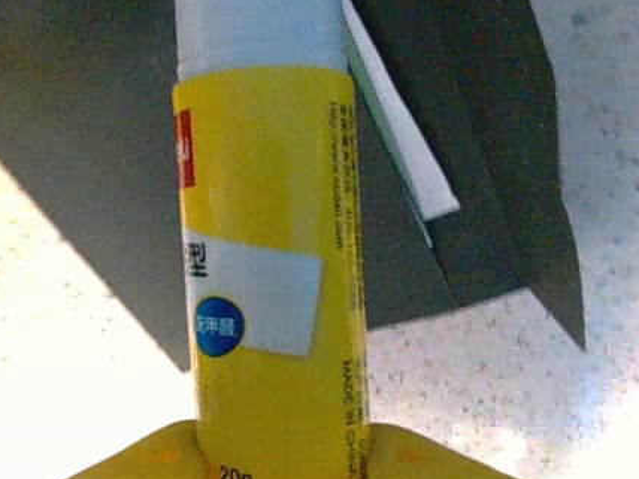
Which sits closer to the camera, the envelope near <430, 57> or the yellow glue stick near <266, 221>, in this frame? Tell me briefly.
The yellow glue stick, I think.

Which sits closer to the camera, the spot at <199, 245> or the spot at <94, 378>, in this frame? Tell me briefly.
The spot at <199, 245>, I think.

Which sits closer to the camera, the spot at <279, 266> or the spot at <127, 226>, in this frame? Tell me briefly.
The spot at <279, 266>, I think.

Which sits closer to the camera, the spot at <300, 211> or the spot at <629, 178>, in this frame? Tell me briefly.
The spot at <300, 211>, I think.

What's the depth to the spot at <488, 167>? Measure in metres. Tell me briefly.
Around 0.157 m.

